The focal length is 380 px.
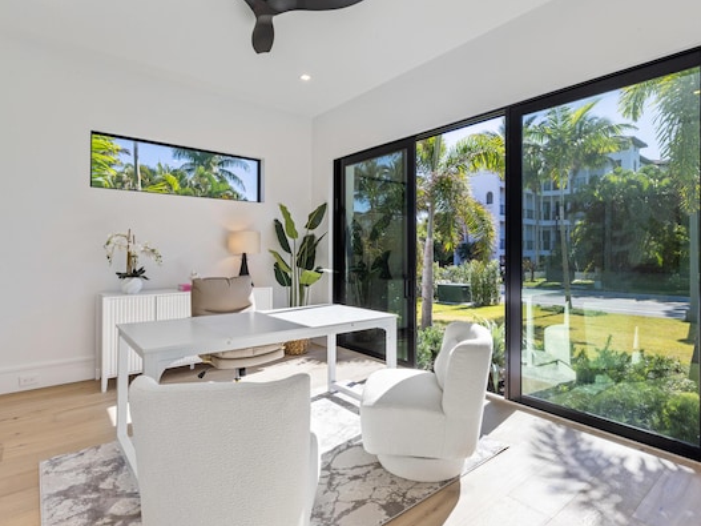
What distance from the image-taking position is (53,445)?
8.06 ft

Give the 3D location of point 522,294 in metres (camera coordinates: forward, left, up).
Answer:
(2.95, -1.34, -0.25)

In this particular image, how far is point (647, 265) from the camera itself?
7.70ft

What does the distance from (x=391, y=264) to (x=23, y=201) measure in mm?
3419

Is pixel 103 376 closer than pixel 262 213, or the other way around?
pixel 103 376

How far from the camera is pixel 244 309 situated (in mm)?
3524

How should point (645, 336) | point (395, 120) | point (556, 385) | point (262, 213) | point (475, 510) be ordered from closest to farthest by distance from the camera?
point (475, 510) → point (645, 336) → point (556, 385) → point (395, 120) → point (262, 213)

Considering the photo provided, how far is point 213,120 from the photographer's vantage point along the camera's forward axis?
4393 mm

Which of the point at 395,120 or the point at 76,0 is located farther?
the point at 395,120

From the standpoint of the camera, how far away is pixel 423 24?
2987 mm

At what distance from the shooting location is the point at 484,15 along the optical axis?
9.39 feet

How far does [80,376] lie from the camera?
3.65 metres

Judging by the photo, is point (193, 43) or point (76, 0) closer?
point (76, 0)

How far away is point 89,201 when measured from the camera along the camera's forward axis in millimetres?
3674

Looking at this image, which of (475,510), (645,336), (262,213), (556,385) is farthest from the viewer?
(262,213)

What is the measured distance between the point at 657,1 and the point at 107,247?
183 inches

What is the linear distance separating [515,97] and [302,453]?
2.95 meters

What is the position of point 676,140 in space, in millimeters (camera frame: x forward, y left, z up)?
(2216, -1937, 728)

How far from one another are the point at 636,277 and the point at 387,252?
2.33 metres

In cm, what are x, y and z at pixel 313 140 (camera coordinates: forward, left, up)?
(524, 51, 168)

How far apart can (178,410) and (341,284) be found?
387 centimetres

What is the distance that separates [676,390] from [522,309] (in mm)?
1012

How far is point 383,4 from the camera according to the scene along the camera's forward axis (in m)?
2.74
